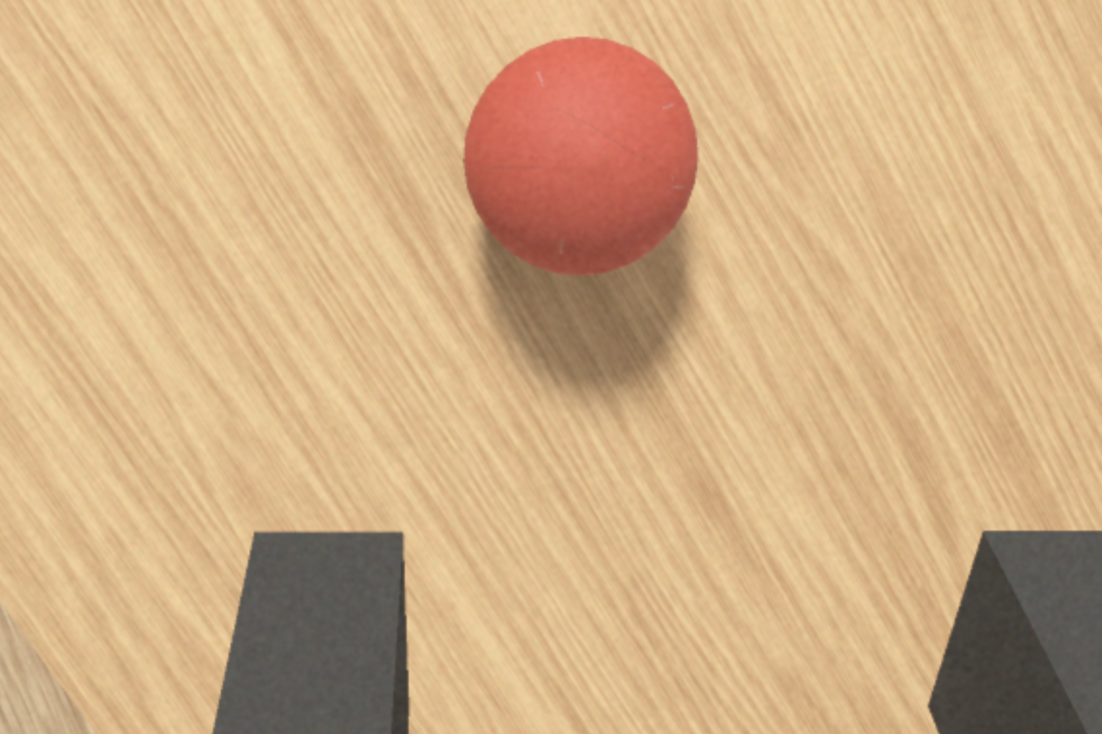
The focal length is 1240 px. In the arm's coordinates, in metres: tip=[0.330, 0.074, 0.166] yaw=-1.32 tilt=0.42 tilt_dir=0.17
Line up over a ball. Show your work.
Ball: at (581, 155)
Spot straight below the gripper: (529, 352)
Gap right in the image ~ 0.005 m
Gap up in the image ~ 0.039 m
Image right, in the arm's axes = (cos(yaw), sin(yaw)) = (cos(-1.32), sin(-1.32)) = (0.248, -0.969)
Image up, in the arm's axes = (-sin(yaw), cos(yaw)) = (0.969, 0.248)
Move = gap right * image right + gap up * image up = 0.005 * (0.248, -0.969) + 0.039 * (0.969, 0.248) = (0.039, 0.005) m
Target = tip + move = (0.330, 0.074) + (0.039, 0.005) = (0.369, 0.079) m
Distance to move = sqrt(0.039**2 + 0.005**2) = 0.039 m
Lined up to begin with (within 0.02 m)? 0.039 >= 0.02, so no
